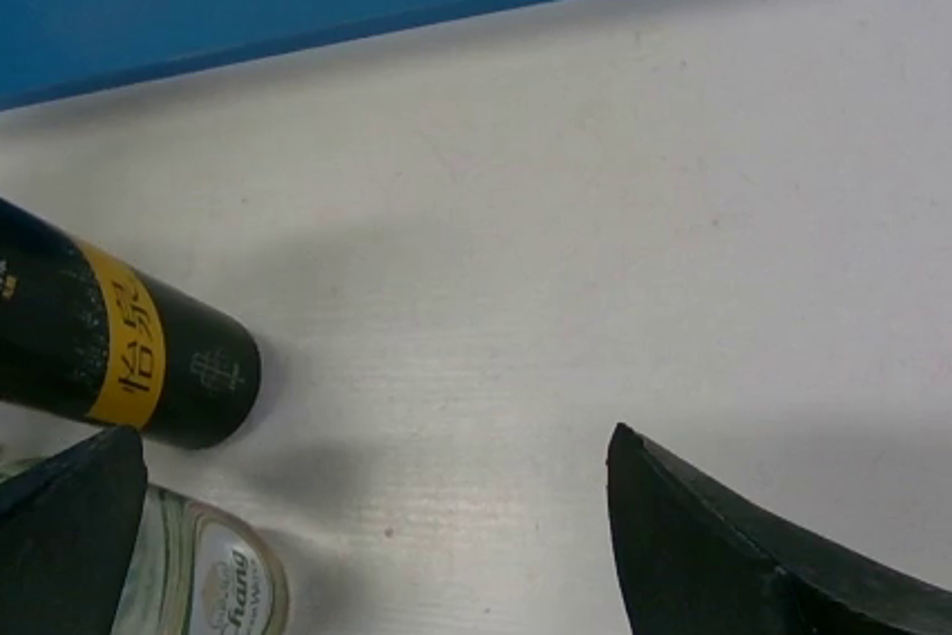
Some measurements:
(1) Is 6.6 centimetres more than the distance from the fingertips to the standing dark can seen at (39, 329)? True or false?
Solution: false
